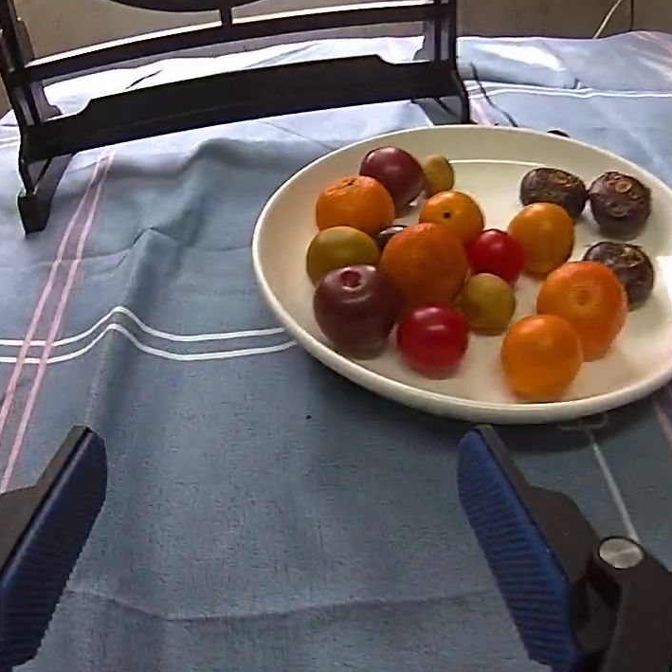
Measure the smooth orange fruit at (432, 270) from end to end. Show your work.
Real span: about 4.1 cm
Edges: (402, 230), (454, 298)
Apparent span = sqrt((454 - 402)^2 + (298 - 230)^2) = 86 px
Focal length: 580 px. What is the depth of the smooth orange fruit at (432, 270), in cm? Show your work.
Distance from the camera = focal length * real span / apparent span = 580 * 4.1 / 86 = 27.7 cm
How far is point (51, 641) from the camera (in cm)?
16.9
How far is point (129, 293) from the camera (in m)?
0.302
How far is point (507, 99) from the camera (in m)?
0.501
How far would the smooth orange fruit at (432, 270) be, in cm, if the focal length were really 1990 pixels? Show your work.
Distance from the camera = focal length * real span / apparent span = 1990 * 4.1 / 86 = 94.9 cm
